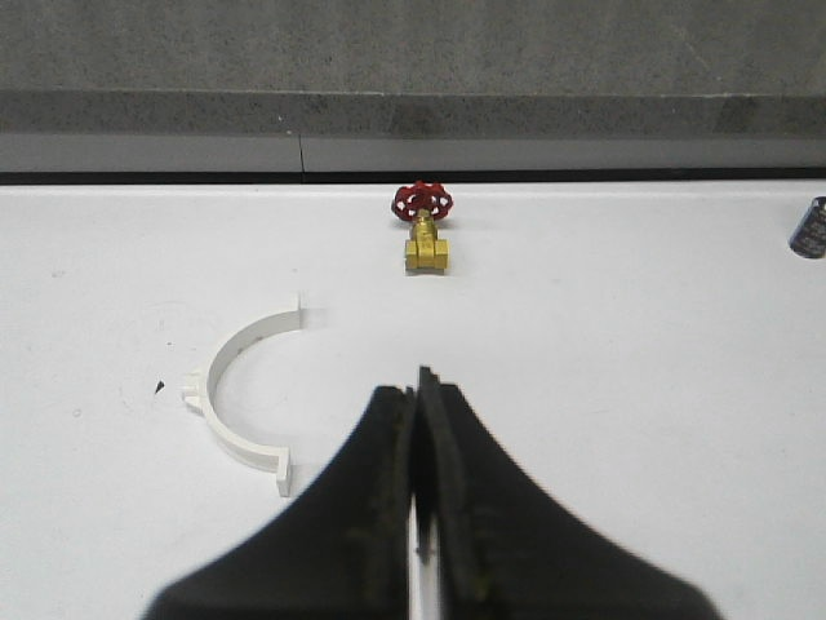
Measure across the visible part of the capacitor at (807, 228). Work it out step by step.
Real size ≈ 4.2 cm
Opposite edges: (807, 209), (807, 257)
Size in pixels = 257 - 209 = 48 px
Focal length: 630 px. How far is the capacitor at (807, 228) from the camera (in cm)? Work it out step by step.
Depth = focal length * real size / size in pixels = 630 * 4.2 / 48 = 55.1 cm
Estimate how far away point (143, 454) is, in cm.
39.3
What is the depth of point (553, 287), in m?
0.505
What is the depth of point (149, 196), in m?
0.571
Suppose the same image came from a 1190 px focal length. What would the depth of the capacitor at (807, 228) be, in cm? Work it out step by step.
Depth = focal length * real size / size in pixels = 1190 * 4.2 / 48 = 104.1 cm
